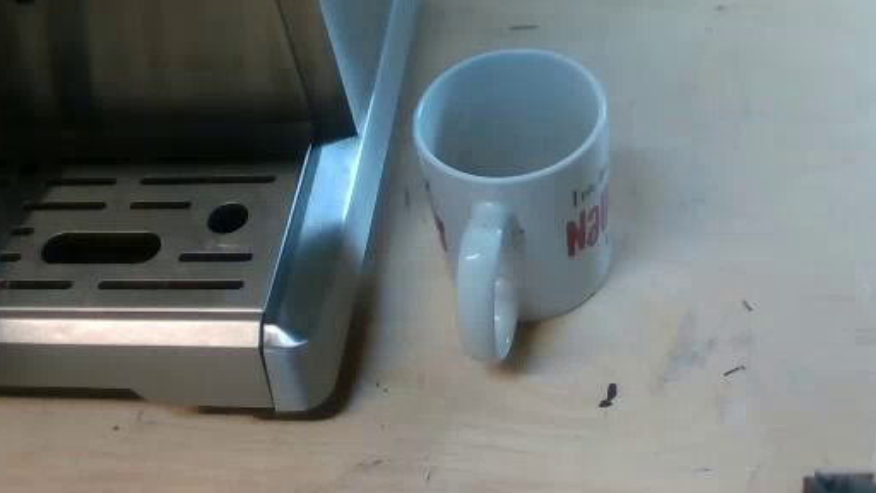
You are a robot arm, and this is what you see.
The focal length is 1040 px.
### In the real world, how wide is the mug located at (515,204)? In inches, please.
About 3.0 in, judging by the image.

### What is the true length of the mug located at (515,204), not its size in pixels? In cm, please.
Roughly 12.1 cm at its longest.

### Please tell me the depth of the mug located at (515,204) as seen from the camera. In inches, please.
Roughly 16.7 in from the viewpoint.

